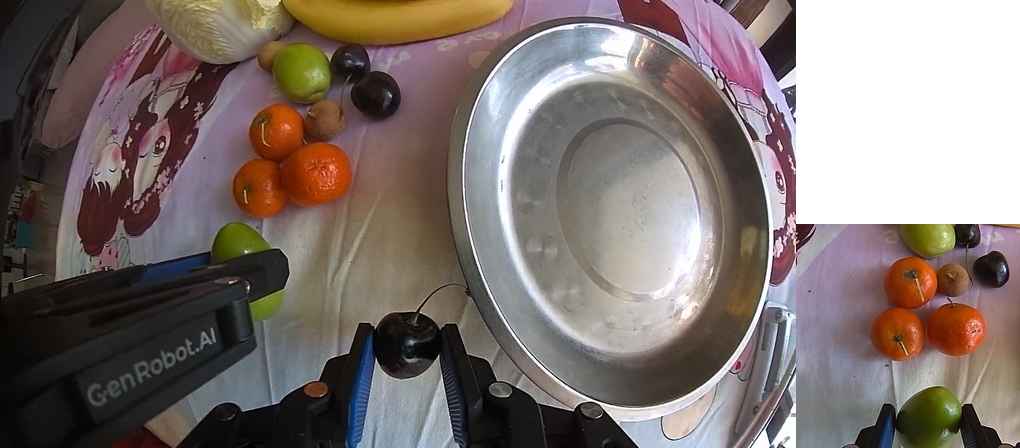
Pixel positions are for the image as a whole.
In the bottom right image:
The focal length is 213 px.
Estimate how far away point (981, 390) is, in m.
0.137
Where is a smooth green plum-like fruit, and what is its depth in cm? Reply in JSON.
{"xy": [928, 420], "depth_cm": 10.3}
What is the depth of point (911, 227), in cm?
12.2
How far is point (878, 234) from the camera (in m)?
0.129
